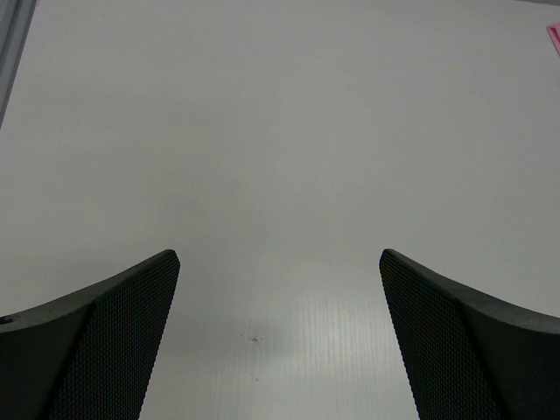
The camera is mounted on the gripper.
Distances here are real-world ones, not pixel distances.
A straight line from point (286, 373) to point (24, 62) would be 41.8 cm long.
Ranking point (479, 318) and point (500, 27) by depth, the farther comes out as point (500, 27).
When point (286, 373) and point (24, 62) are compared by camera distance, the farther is point (24, 62).
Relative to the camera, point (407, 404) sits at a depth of 30.8 cm.
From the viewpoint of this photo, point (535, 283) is 35.1 cm away.
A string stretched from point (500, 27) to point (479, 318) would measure 51.5 cm.
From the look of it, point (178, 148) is 35.1 cm from the camera.
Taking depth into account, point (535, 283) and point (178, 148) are 39.4 cm apart.
